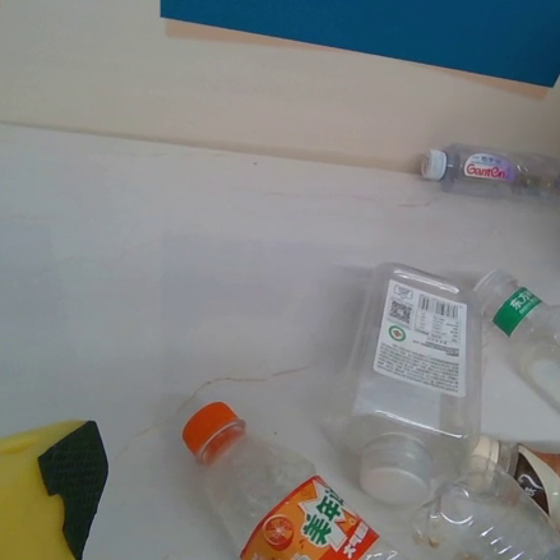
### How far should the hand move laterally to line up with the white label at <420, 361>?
right: 4.6 centimeters

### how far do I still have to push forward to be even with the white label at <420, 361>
19.1 centimeters

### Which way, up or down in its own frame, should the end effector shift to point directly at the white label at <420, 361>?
down

